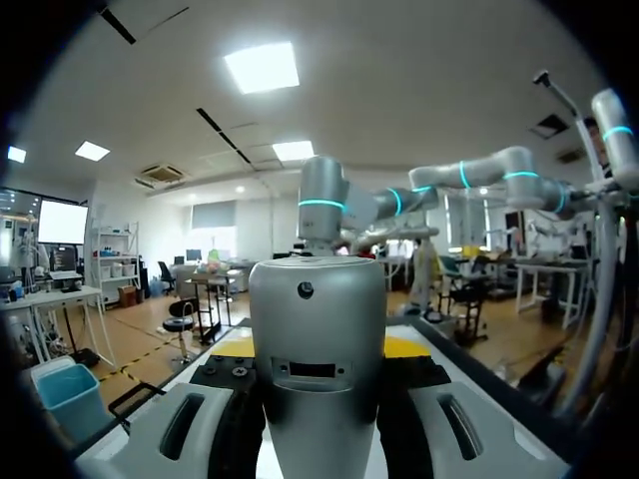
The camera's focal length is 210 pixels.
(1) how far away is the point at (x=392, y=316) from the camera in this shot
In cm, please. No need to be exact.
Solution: 74 centimetres from the camera.
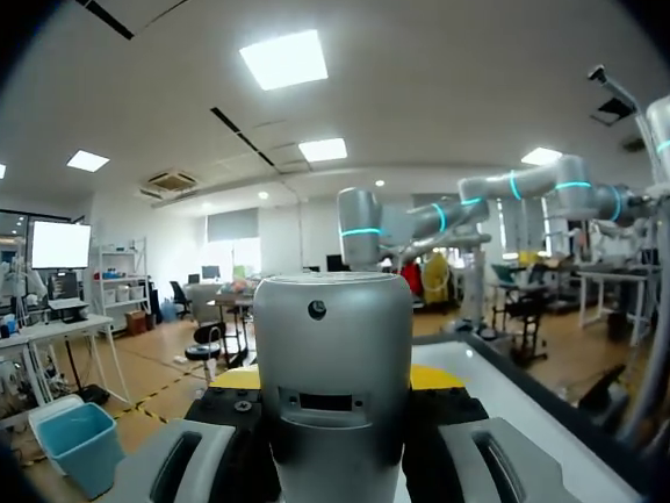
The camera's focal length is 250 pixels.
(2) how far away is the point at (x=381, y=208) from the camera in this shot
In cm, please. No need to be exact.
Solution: 63 centimetres from the camera.
